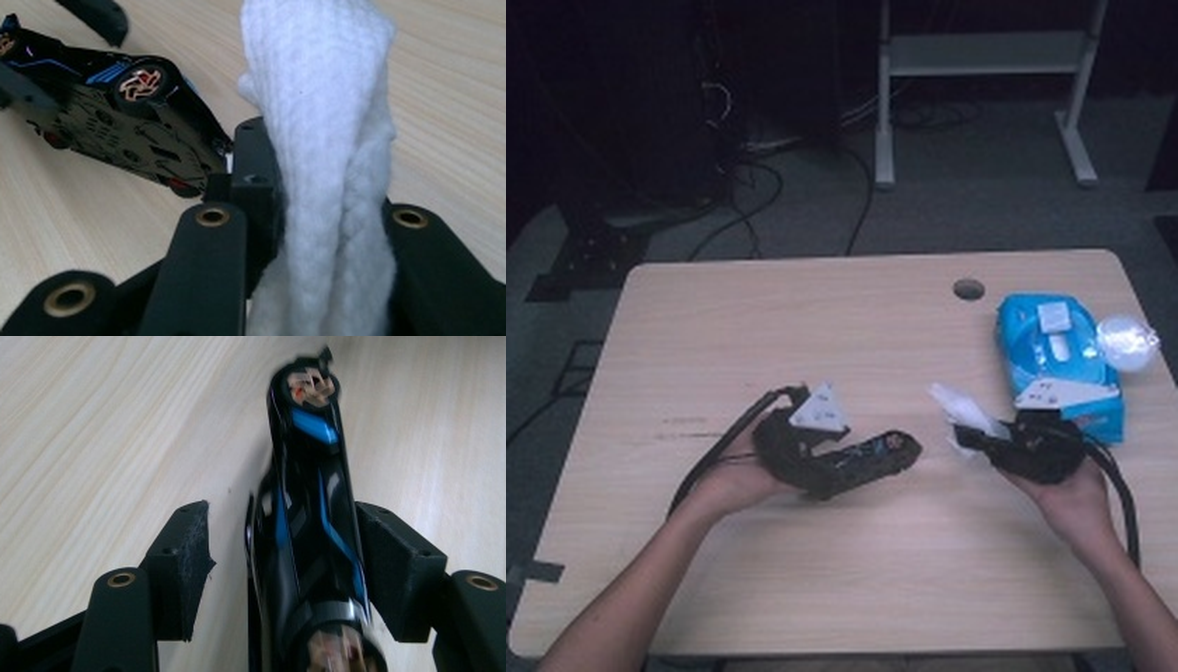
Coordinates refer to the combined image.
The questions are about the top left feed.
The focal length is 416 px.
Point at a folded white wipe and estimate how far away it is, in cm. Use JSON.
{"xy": [319, 54], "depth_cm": 8.6}
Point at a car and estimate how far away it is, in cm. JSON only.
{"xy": [119, 111], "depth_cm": 15.9}
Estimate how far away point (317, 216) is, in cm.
7.5
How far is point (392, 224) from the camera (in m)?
0.073
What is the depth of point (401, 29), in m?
0.243
